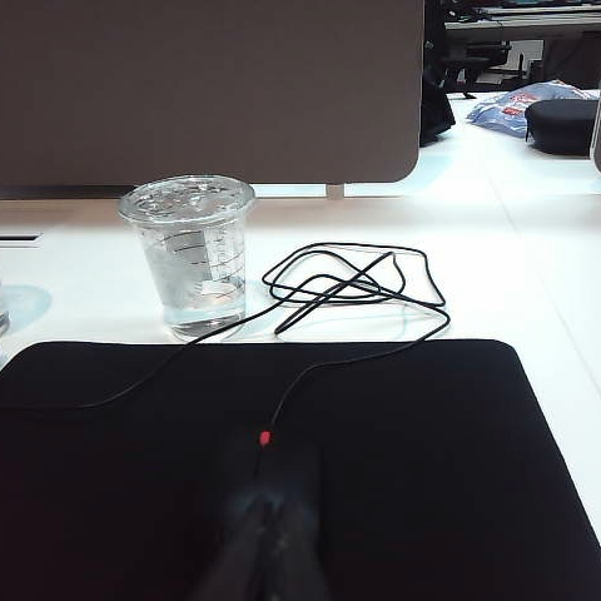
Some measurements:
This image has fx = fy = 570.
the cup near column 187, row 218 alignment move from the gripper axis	left by 9.1 centimetres, down by 6.8 centimetres
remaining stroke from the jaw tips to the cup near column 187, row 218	28.0 centimetres
